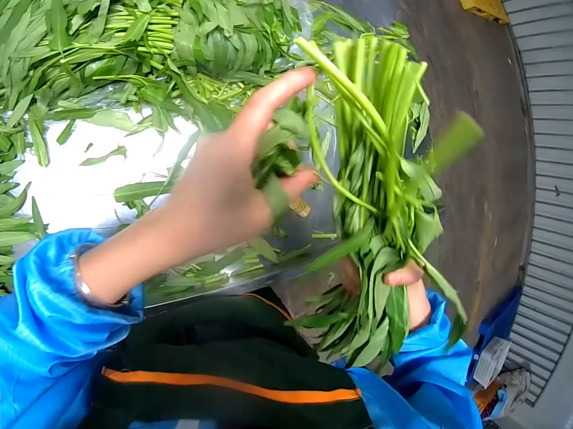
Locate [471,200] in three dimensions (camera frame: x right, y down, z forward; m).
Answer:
(1.529, -0.101, 2.034)

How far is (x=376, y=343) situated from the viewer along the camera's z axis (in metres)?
0.281

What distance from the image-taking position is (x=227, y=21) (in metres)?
0.314

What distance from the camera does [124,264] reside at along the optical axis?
0.179 meters

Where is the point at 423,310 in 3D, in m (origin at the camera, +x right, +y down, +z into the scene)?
(0.185, 0.123, 0.341)

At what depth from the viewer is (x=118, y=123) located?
375mm

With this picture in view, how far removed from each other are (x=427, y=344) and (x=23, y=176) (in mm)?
647

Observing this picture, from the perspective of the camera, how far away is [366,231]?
237mm

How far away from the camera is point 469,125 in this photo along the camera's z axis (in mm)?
1885

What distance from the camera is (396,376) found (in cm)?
34.7

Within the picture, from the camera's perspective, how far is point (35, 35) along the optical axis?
0.215 m

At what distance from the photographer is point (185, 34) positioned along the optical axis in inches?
12.60

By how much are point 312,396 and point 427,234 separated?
0.590 ft

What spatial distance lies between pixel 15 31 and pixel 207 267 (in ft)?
1.604

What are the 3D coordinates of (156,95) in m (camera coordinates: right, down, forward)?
(-0.172, -0.164, 0.347)
